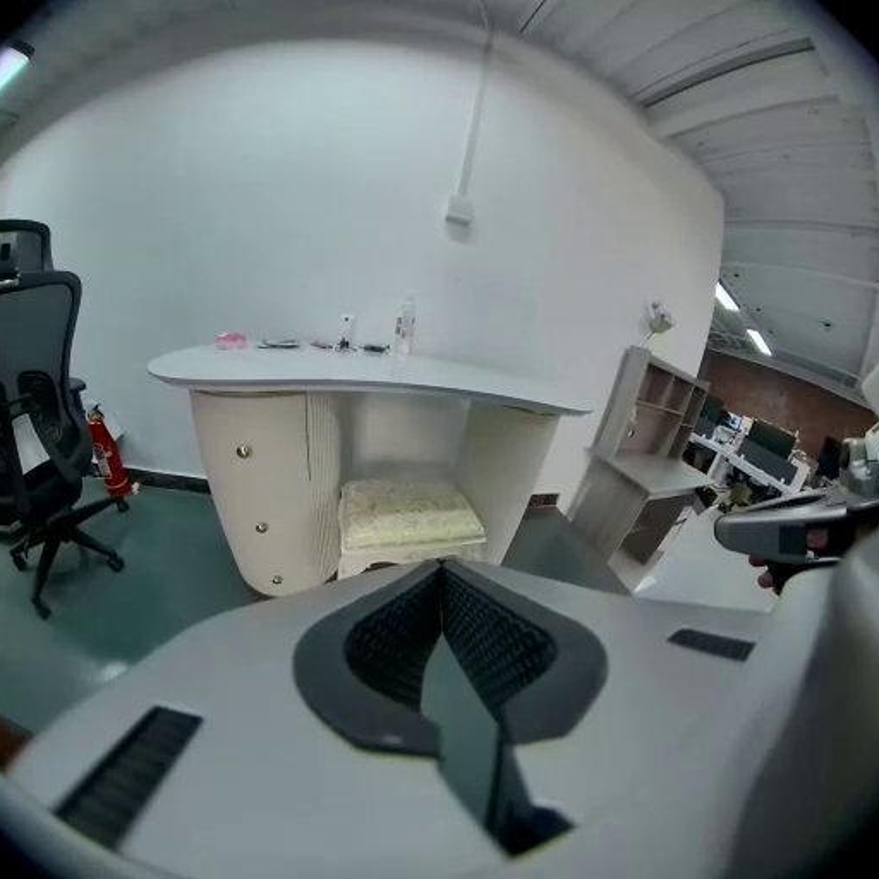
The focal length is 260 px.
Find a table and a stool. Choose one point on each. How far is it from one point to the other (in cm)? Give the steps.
Table: pixel (486, 397), depth ≈ 57.5 cm
Stool: pixel (409, 509), depth ≈ 62.7 cm
Difference across the image ≈ 32.4 cm
Depth difference = 62.7 − 57.5 = 5.2 cm
Distance = √(difference across the image² + depth difference²) = √(32.4² + 5.2²) = 32.8 cm
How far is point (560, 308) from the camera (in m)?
0.975
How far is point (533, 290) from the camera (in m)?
0.927
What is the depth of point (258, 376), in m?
0.419
